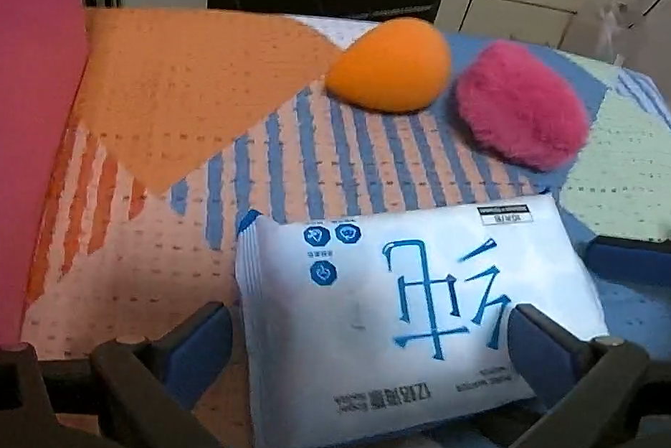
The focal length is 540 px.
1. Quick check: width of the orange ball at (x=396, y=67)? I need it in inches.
Probably around 1.8 in.
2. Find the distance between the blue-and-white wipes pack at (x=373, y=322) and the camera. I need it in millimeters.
Depth: 148 mm.
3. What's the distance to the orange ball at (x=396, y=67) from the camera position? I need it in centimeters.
About 21.6 cm from the camera.
